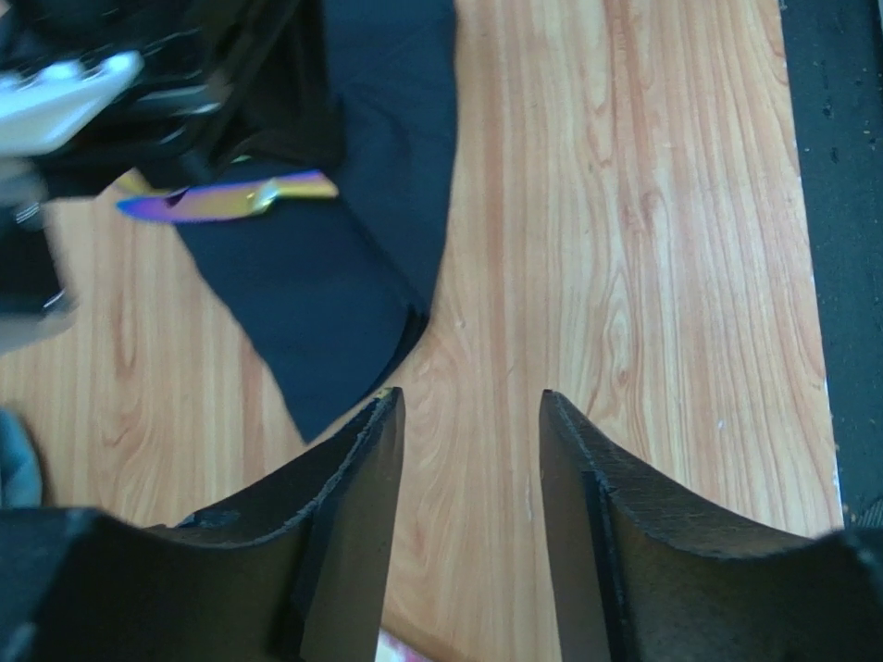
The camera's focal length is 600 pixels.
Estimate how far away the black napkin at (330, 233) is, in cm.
30.2
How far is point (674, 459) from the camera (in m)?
0.24
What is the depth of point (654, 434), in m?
0.24
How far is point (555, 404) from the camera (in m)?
0.14
